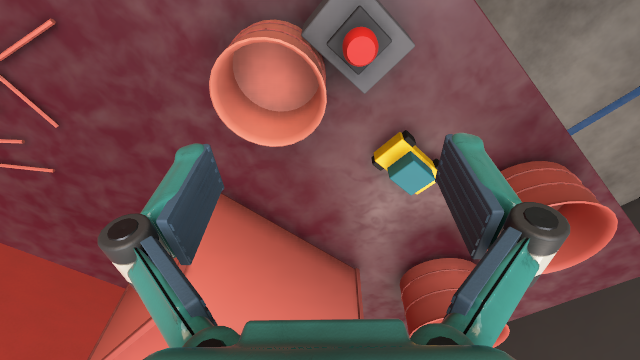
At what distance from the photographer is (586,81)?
1.161 metres

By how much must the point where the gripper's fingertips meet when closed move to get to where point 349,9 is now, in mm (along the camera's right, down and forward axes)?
(27, -164, 178)

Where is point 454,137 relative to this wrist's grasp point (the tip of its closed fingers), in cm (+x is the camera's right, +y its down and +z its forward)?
(5.0, -0.8, -1.4)

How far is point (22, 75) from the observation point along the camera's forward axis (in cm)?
41.3

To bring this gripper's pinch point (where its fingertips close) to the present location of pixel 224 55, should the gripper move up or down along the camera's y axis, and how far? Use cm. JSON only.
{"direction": "up", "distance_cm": 11.5}

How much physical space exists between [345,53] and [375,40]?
0.031 m

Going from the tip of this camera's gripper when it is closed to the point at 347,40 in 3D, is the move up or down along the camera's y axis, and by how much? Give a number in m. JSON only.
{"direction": "up", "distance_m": 0.129}

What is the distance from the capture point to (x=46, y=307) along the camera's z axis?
988 mm

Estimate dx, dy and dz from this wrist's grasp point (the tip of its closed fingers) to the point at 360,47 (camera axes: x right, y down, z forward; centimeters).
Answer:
(3.7, -12.2, 17.0)

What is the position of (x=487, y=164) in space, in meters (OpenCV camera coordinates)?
(0.059, -0.005, 0.109)

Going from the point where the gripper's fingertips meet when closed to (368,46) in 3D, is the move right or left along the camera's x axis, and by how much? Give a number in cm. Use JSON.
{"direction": "right", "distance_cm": 4.5}

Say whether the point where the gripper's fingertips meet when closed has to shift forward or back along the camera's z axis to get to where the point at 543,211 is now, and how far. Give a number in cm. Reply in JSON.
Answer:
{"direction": "back", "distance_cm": 4.7}

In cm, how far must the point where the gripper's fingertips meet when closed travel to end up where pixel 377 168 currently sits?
35.3

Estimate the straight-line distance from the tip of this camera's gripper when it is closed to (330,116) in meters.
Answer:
0.319

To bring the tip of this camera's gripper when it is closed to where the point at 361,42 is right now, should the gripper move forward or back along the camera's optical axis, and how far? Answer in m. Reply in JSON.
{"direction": "forward", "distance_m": 0.167}

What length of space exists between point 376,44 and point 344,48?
32mm

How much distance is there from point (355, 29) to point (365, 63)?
3.3cm

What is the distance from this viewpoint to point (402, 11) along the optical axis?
1.164 ft

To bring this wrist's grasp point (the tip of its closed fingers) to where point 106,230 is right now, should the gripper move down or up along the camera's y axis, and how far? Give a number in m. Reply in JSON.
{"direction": "down", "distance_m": 0.024}

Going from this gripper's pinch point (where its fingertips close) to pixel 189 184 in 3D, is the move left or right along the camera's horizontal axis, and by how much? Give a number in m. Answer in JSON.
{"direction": "left", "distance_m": 0.050}
